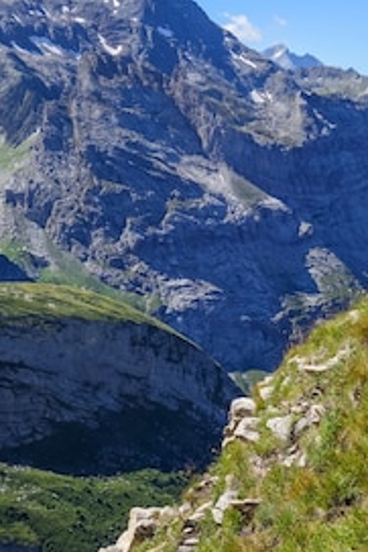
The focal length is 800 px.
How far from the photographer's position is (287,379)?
799 inches

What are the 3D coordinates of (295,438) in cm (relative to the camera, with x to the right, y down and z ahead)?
(242, 353, 1704)

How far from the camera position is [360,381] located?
16.2m

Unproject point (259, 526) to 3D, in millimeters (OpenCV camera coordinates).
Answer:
(1445, 4800, 15077)

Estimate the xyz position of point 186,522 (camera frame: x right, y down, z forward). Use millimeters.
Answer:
(57, 5564, 17888)

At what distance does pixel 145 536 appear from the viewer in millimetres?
21903

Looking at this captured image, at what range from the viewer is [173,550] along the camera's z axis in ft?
56.5

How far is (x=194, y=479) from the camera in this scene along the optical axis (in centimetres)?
2105

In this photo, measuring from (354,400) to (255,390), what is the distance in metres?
6.02

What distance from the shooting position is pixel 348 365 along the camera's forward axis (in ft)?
57.5

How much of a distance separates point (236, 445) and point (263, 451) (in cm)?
156

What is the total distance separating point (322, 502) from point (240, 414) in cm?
815

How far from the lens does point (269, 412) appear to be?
19132 millimetres

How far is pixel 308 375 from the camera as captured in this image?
62.8 ft

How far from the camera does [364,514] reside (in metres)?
12.4
